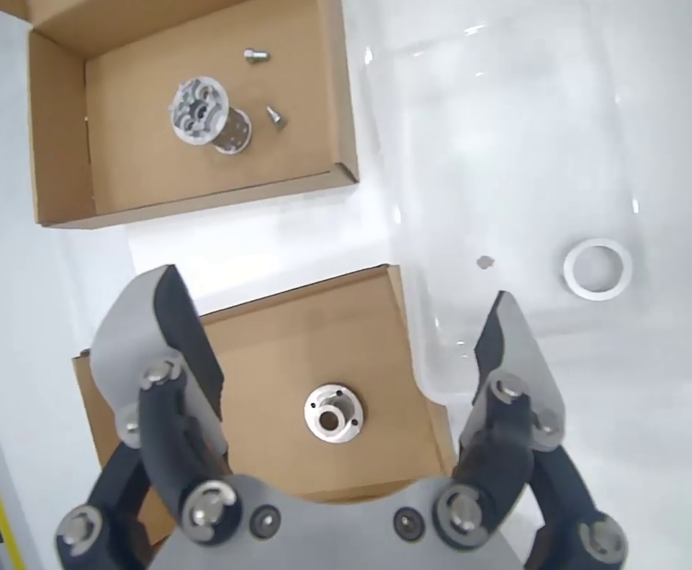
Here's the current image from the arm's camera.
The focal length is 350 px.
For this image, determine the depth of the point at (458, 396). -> 30.3 cm
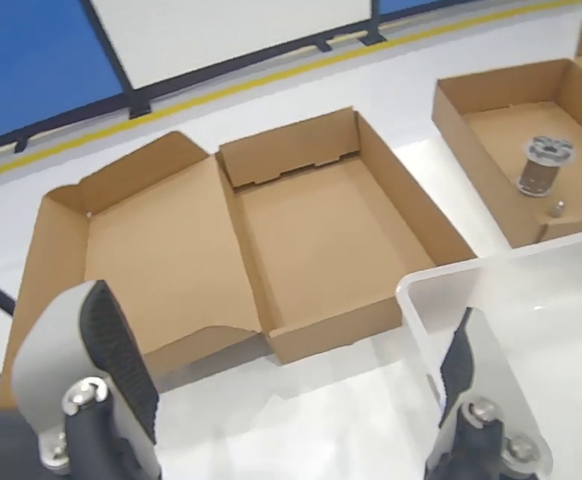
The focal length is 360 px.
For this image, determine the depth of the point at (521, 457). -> 7.6 cm
